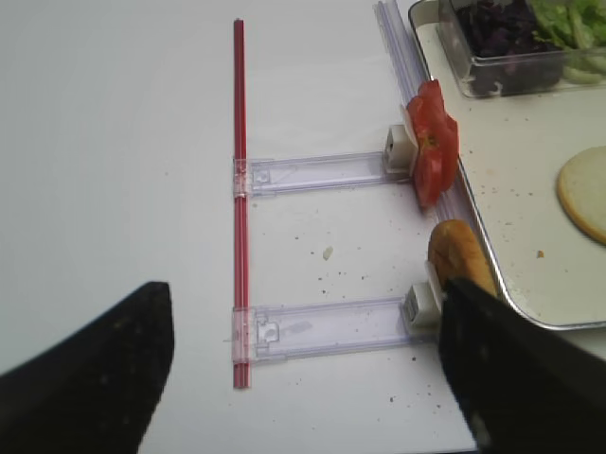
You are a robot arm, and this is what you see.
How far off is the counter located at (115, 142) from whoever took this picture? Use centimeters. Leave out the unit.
43.8

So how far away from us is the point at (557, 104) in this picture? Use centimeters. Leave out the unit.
44.2

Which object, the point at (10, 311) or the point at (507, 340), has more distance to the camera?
point at (10, 311)

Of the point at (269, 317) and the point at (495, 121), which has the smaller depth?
point at (269, 317)

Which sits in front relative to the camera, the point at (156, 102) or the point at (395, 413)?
point at (395, 413)

